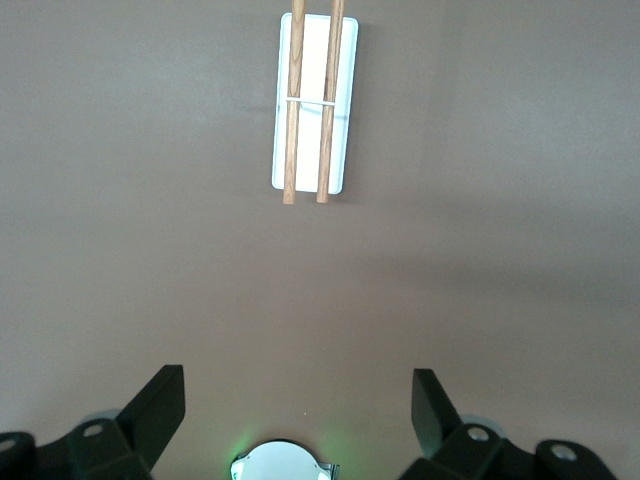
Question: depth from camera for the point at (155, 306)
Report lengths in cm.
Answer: It's roughly 65.2 cm from the lens.

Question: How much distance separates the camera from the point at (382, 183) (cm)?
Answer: Approximately 58.5 cm.

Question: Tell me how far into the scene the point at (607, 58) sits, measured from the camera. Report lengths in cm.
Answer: Around 52.9 cm.

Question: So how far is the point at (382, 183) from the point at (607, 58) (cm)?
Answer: It comes to 34.8 cm.

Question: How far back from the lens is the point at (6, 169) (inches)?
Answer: Somewhere near 23.7 in.

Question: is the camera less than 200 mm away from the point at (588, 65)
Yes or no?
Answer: no

